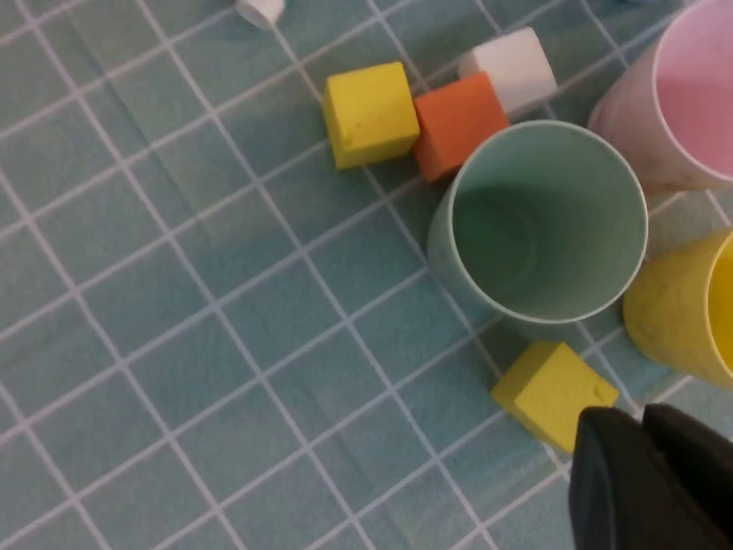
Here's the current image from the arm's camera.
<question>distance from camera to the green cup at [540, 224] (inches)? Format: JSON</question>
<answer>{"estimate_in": 13.1}</answer>
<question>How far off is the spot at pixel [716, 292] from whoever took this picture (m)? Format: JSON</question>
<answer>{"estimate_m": 0.313}</answer>
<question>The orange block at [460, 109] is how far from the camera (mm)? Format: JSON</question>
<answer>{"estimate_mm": 307}</answer>
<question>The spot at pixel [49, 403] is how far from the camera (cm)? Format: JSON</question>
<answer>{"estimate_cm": 30.8}</answer>
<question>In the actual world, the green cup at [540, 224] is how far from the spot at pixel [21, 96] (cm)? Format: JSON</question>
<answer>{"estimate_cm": 24.6}</answer>
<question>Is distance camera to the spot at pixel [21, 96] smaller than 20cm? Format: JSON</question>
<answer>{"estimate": false}</answer>
